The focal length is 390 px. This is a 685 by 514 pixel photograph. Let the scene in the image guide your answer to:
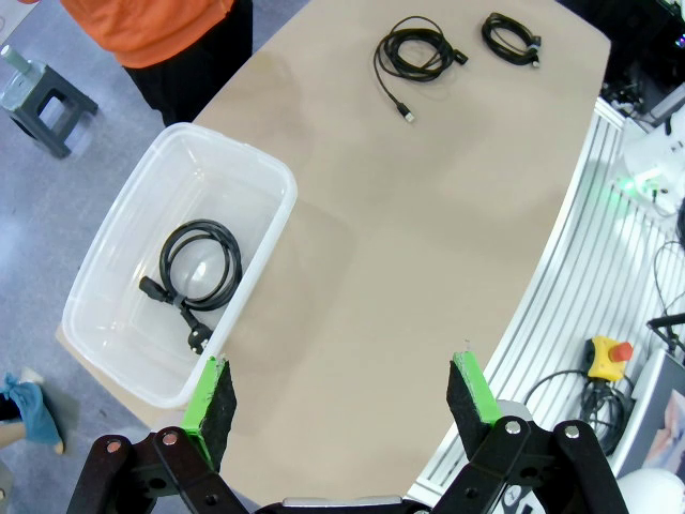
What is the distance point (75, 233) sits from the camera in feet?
4.847

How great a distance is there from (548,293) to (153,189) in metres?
0.724

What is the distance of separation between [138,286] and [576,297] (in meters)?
0.805

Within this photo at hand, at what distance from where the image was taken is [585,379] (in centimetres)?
66.4

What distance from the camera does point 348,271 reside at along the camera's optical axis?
55.0cm

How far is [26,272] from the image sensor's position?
1441mm

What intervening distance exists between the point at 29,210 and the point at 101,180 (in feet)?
1.593

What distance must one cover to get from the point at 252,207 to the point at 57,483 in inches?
69.67

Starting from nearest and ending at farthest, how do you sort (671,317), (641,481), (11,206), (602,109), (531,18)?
(641,481) < (671,317) < (531,18) < (602,109) < (11,206)

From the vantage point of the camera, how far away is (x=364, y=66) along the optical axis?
0.622 meters

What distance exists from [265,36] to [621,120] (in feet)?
5.246

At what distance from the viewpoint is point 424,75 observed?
24.26 inches

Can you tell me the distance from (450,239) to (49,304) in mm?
1724

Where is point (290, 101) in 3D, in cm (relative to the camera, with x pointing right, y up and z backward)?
(-8.3, 27.1, -60.4)

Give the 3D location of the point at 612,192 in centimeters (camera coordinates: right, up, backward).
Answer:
(64.1, 17.1, -75.0)

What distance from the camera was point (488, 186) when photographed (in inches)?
22.89

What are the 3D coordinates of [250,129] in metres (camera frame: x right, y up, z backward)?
(-0.145, 0.219, -0.593)

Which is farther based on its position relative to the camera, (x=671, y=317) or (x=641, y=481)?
(x=671, y=317)

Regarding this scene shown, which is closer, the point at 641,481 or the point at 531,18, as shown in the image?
the point at 641,481

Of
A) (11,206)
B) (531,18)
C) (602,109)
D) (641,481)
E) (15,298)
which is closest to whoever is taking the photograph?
(641,481)

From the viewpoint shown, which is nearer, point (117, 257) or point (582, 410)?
point (117, 257)

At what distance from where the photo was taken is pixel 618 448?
59.7 centimetres

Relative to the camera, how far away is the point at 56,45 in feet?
5.598
